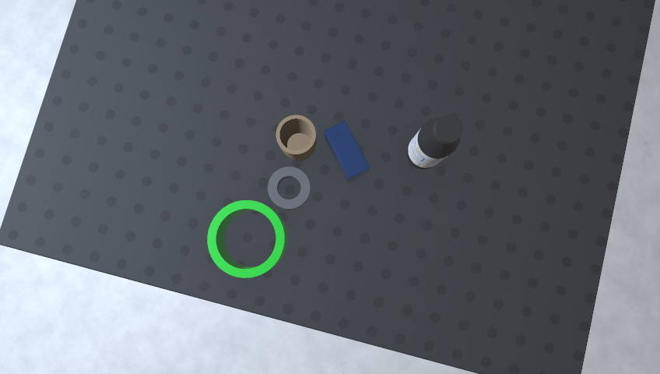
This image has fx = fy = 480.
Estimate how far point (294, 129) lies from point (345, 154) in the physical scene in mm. Approx. 83 mm
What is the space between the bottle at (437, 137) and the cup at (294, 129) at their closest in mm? Approx. 124 mm
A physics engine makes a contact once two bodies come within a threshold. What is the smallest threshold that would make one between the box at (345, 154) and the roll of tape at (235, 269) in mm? Approx. 103 mm
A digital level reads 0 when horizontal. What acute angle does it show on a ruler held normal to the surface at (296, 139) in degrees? Approx. 89 degrees
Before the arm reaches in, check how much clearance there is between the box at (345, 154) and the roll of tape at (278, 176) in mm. Approx. 46 mm
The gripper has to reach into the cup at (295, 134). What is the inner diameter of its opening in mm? Approx. 40 mm
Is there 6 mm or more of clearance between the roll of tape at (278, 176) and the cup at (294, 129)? Yes
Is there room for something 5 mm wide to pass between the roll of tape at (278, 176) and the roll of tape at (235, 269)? Yes
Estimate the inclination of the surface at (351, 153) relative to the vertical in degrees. Approx. 90 degrees
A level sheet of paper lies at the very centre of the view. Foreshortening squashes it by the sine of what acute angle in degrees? Approx. 84 degrees
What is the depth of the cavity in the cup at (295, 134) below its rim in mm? Approx. 69 mm
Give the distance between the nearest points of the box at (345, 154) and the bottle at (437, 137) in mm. Approx. 60 mm
